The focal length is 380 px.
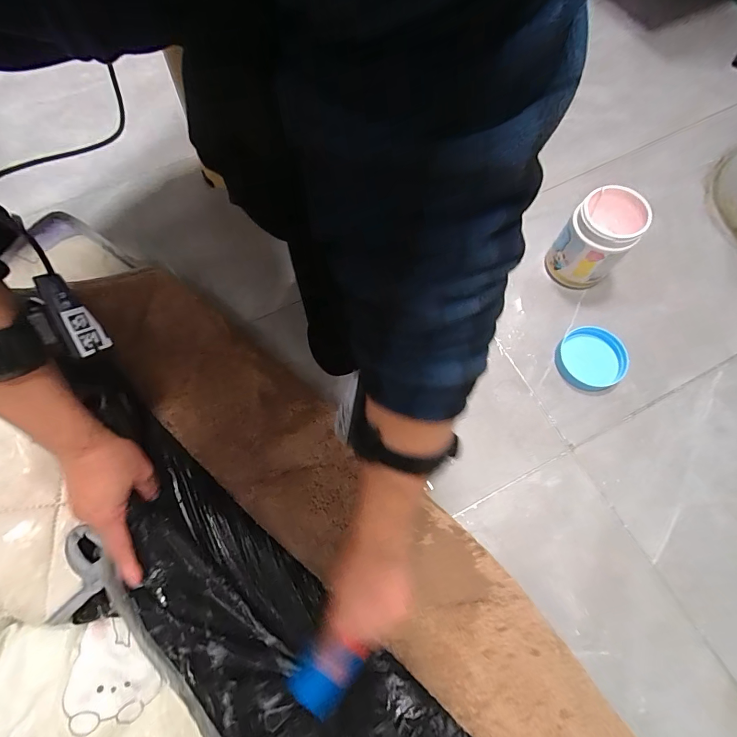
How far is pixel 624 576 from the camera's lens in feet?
1.57

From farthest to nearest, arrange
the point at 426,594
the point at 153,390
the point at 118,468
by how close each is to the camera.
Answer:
1. the point at 153,390
2. the point at 426,594
3. the point at 118,468

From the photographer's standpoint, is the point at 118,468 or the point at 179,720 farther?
the point at 179,720

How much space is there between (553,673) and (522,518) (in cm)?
17.7

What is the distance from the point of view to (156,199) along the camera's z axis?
28.43 inches

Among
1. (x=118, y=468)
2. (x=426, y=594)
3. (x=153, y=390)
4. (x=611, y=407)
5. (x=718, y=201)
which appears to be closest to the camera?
(x=118, y=468)

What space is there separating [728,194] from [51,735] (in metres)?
1.11

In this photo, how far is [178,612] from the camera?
37.3cm

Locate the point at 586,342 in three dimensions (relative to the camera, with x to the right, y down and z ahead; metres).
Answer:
(0.334, -0.040, 0.580)

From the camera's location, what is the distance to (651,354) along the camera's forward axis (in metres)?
0.58

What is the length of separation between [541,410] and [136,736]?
61.1 centimetres

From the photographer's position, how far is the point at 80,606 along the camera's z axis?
15.69 inches

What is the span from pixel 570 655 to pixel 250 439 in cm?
41.5

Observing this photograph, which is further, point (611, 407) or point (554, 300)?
point (554, 300)

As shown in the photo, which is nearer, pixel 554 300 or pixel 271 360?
pixel 271 360

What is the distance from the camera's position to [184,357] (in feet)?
1.61

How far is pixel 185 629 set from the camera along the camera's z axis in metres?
0.36

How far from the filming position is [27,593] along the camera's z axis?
375mm

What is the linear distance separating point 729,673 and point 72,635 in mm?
740

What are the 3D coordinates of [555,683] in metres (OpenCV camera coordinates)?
(0.173, 0.292, 0.351)

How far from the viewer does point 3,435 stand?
0.40 m

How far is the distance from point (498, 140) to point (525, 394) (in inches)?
17.79

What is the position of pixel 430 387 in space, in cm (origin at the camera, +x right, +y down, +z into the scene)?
(3.8, 1.2, 23.3)
